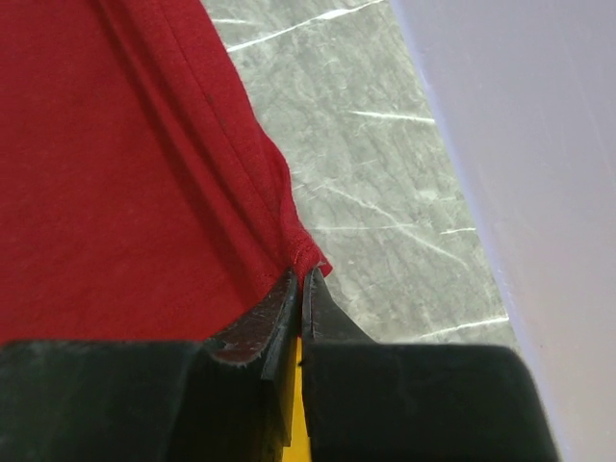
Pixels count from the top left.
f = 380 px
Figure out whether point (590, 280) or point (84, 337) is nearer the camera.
point (84, 337)
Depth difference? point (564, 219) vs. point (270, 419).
0.156 meters
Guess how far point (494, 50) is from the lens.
0.222 meters
